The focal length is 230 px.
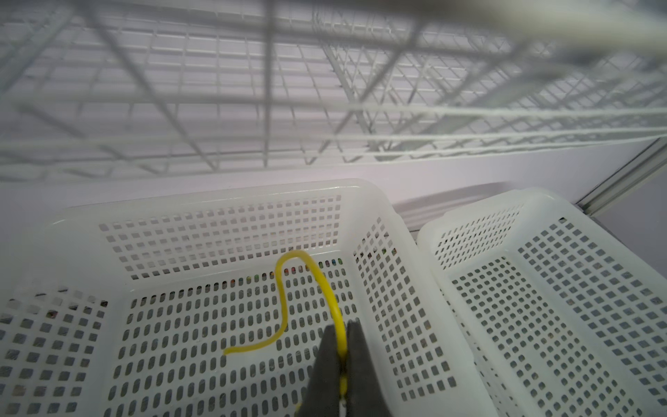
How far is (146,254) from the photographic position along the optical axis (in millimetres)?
254

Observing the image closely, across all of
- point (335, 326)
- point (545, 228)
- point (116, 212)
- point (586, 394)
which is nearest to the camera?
point (335, 326)

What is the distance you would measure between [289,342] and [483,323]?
0.25 metres

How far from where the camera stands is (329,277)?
31.1cm

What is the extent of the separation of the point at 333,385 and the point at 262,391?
224 mm

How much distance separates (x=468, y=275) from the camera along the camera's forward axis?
351mm

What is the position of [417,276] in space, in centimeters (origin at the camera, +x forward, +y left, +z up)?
(22.4, -7.6, -6.4)

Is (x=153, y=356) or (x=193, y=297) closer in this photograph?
(x=153, y=356)

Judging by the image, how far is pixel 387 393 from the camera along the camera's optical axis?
24.3 cm

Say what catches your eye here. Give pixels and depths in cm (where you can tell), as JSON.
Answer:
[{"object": "yellow cable", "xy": [295, 254]}, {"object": "back basket", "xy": [216, 191], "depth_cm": 24.9}, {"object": "wire rack", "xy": [266, 97]}]

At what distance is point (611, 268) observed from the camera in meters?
0.29

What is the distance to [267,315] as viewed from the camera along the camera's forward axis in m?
0.28

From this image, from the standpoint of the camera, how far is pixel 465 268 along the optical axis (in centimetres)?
35.0

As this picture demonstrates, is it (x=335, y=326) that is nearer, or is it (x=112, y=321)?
(x=335, y=326)

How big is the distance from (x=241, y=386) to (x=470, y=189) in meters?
0.40

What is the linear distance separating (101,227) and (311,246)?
21.7 centimetres

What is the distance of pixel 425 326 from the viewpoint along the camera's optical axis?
0.691 feet

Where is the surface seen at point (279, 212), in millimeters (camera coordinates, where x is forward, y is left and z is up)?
(279, 70, -9)
